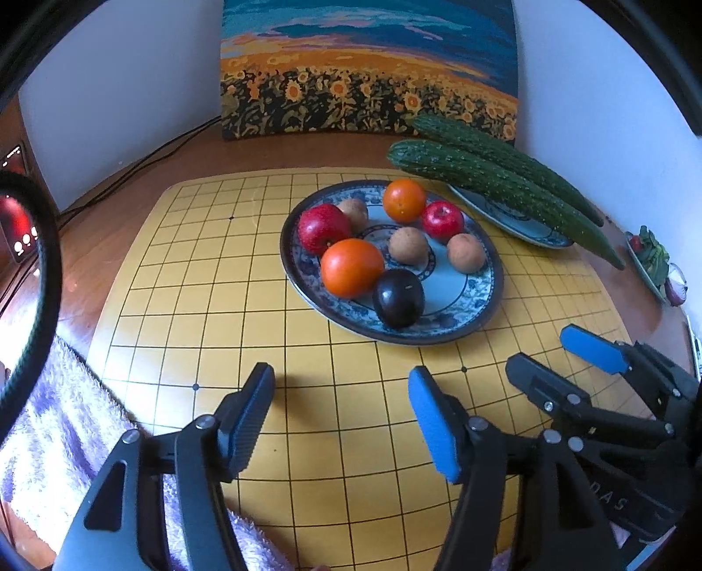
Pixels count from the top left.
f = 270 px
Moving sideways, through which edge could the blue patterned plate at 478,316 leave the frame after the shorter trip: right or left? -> right
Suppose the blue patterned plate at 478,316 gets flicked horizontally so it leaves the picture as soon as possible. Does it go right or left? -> right
